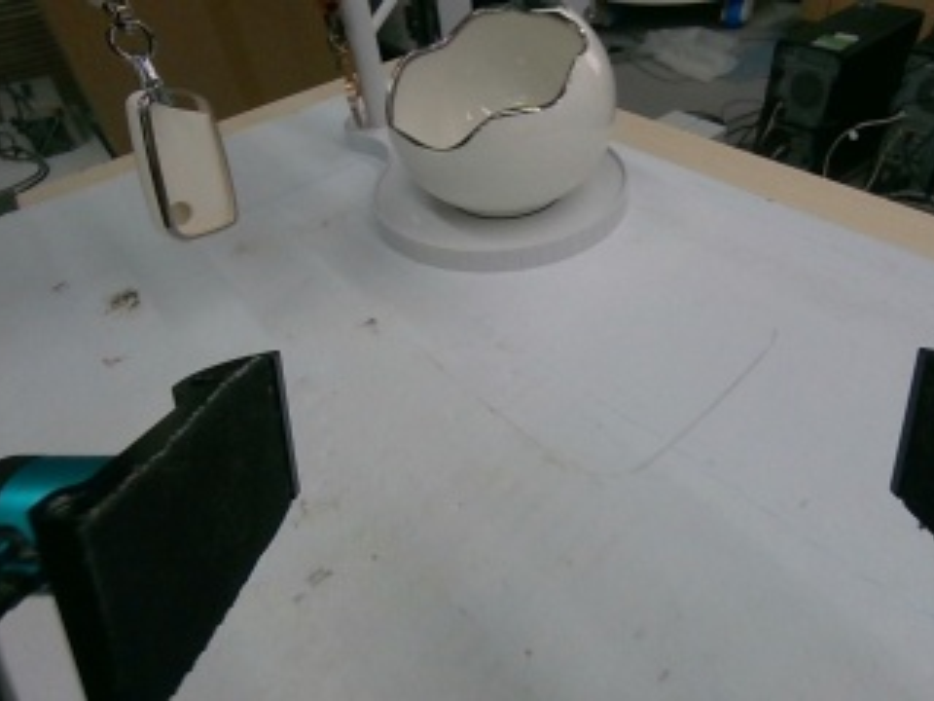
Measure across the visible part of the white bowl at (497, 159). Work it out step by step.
True size ≈ 13.4 cm
Edges: (389, 112), (614, 112)
Size in the image = 614 − 389 = 225 px
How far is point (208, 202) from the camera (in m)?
0.302
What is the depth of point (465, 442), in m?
0.278
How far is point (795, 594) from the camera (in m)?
0.220
